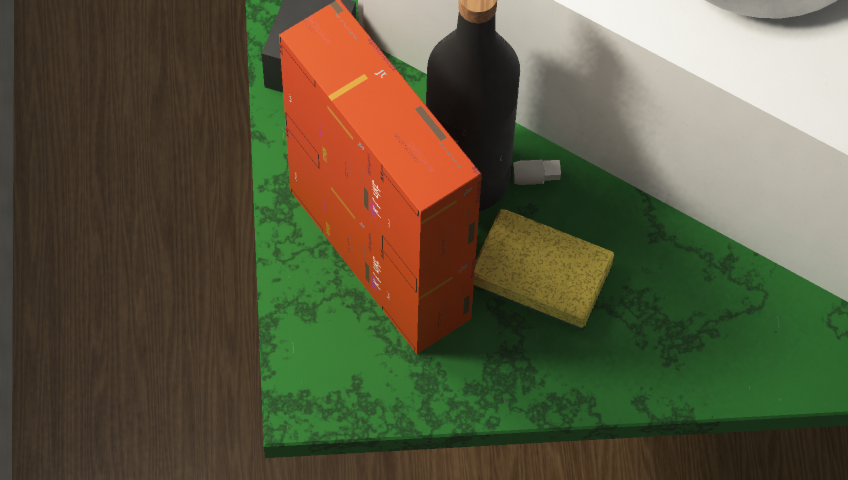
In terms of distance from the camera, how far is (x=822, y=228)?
2142 millimetres

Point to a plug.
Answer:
(536,171)

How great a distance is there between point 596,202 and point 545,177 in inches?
1.97

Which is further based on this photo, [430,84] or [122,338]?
[122,338]

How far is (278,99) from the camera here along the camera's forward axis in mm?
2301

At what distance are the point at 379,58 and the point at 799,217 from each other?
0.394 metres

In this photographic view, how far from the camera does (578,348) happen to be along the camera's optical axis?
2.199m

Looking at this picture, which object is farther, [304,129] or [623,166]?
[623,166]

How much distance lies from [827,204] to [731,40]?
159mm

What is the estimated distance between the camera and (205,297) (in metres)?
3.033

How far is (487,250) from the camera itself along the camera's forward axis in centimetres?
220.8

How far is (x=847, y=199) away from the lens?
2081mm

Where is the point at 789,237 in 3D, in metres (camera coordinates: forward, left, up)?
(2.186, -0.310, 0.002)

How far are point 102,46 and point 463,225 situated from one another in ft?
4.102

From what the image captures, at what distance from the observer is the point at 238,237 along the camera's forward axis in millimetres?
3068

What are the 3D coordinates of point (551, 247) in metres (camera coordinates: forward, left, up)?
(2.210, -0.109, -0.006)

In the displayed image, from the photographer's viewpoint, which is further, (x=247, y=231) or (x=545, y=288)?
(x=247, y=231)

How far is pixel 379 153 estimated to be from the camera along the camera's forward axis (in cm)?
197.3

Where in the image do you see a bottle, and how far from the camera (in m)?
(477, 94), 2.077 m
